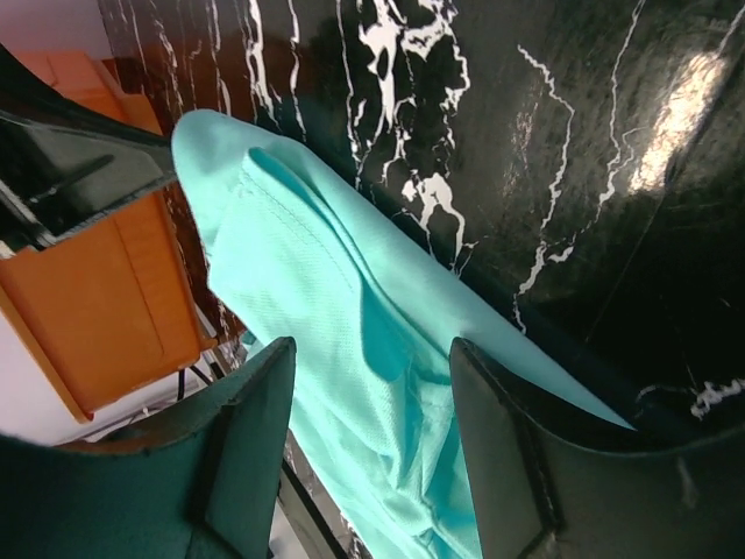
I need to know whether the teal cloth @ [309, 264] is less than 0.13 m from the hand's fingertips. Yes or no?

yes

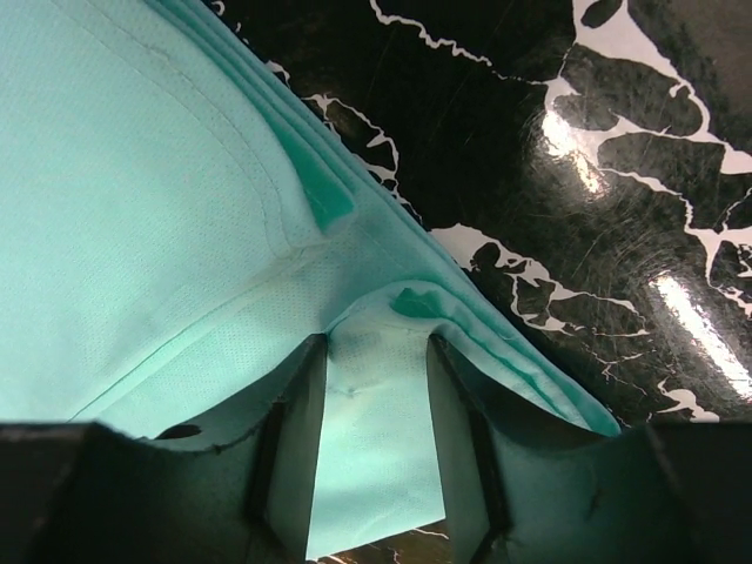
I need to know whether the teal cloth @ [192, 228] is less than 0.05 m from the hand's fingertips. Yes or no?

no

